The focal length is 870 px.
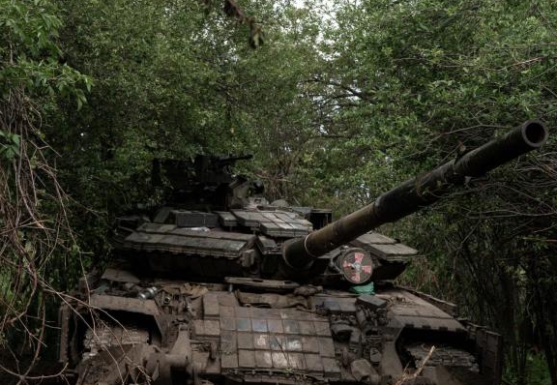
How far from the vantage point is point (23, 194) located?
5703 mm

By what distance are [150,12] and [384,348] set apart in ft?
19.2

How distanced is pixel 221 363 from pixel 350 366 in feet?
4.32

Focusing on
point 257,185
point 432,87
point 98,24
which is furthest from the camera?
point 257,185

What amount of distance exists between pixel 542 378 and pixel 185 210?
5954 millimetres

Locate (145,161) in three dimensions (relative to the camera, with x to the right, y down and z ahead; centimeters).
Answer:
(-191, -45, 1251)

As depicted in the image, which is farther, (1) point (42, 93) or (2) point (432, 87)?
(2) point (432, 87)

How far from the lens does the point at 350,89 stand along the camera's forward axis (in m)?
19.7

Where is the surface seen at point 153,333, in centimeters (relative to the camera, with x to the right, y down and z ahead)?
(-126, 141, 863)

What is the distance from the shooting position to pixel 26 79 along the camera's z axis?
623cm

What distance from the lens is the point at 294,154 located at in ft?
66.5

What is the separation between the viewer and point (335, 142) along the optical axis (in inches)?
756

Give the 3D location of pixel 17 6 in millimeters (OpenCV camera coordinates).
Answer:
(-1859, -1325, 6236)

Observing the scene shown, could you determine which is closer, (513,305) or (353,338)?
(353,338)

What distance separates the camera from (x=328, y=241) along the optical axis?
29.2 feet

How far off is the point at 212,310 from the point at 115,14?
406cm

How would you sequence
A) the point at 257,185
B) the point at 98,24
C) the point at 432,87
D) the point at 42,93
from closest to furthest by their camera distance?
the point at 42,93, the point at 432,87, the point at 98,24, the point at 257,185

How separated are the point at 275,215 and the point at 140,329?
2903 mm

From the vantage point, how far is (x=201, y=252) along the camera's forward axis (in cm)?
950

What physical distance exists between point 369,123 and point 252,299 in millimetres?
2542

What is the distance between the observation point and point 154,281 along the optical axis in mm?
9772

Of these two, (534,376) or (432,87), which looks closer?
(432,87)

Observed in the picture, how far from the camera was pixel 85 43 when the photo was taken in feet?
34.3
